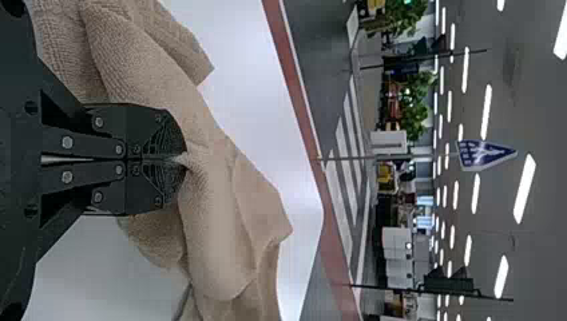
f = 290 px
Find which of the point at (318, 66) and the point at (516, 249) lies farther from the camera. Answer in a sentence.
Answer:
Comparing the point at (516, 249) and the point at (318, 66), the more distant object is the point at (516, 249).
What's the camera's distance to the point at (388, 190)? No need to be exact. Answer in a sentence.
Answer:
Seen from the camera, the point at (388, 190) lies at a depth of 8.8 m.
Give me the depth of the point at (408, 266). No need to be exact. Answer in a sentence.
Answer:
The z-distance from the camera to the point at (408, 266) is 7.8 m.
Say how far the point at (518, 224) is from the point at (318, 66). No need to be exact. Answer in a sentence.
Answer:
The distance from the point at (518, 224) to the point at (318, 66) is 4.0 m.
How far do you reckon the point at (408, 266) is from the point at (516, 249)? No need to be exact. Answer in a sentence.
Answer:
The real-world distance between the point at (408, 266) and the point at (516, 249) is approximately 3.5 m.
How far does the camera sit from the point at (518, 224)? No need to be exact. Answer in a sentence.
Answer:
The distance between the lens and the point at (518, 224) is 4.5 m.
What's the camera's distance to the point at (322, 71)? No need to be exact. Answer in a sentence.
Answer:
The estimated depth of the point at (322, 71) from the camera is 4.1 m.
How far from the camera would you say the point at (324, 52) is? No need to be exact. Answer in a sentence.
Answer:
The picture puts the point at (324, 52) at a depth of 4.2 m.
